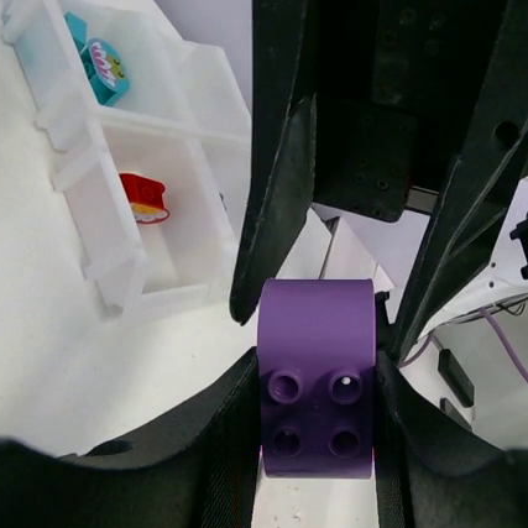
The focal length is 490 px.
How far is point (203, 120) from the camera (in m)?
0.623
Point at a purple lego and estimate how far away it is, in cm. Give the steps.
Location: (317, 324)
Edges: (314, 474), (317, 280)
Size in pixels = √((317 - 314)² + (474 - 280)²) = 194 px
Actual size ≈ 5.3 cm
Distance = focal length × actual size / size in pixels = 490 × 5.3 / 194 = 13.4 cm
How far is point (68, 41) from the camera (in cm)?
41.6
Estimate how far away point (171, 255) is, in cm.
53.4
